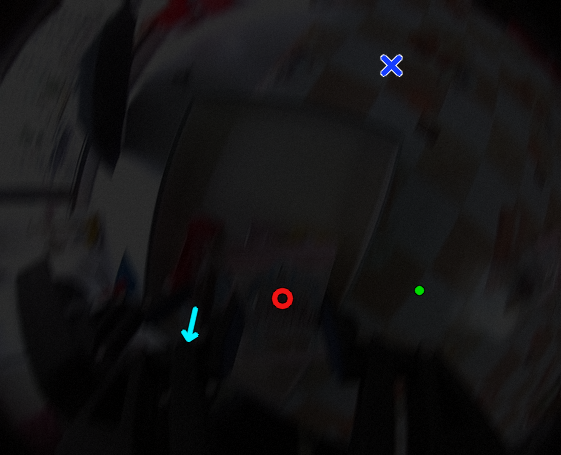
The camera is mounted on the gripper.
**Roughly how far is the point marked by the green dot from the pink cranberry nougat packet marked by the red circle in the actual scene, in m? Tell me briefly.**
Best guess: 0.159 meters.

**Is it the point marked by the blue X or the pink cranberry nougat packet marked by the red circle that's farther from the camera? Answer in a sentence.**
It would be the point marked by the blue X.

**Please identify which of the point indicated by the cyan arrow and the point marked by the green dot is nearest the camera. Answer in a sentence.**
The point indicated by the cyan arrow is in front.

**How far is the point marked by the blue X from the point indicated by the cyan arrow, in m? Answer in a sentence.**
My estimate is 0.303 meters.

